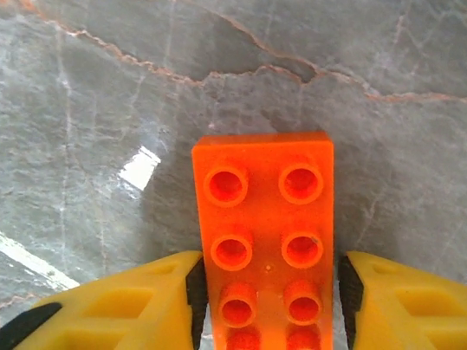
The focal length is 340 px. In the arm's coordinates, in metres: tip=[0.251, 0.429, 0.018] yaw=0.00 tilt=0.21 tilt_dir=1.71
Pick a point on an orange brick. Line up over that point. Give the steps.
Orange brick: at (262, 211)
Spot straight below the gripper: (274, 266)
Gap right in the picture ≈ -0.002 m
Gap up in the picture ≈ 0.022 m
Picture right, in the arm's axes = (cos(yaw), sin(yaw)) = (cos(0.00), sin(0.00)) = (1.000, 0.000)
Picture up, in the arm's axes = (-sin(yaw), cos(yaw)) = (0.000, 1.000)
Move = gap right × picture right + gap up × picture up = -0.002 × (1.000, 0.000) + 0.022 × (0.000, 1.000) = (-0.002, 0.022) m
Target = tip + move = (0.251, 0.429) + (-0.002, 0.022) = (0.249, 0.451) m
Distance to move = √((-0.002)² + 0.022²) = 0.022 m
Lined up already (within 0.02 m)? 0.022 ≥ 0.02, so no
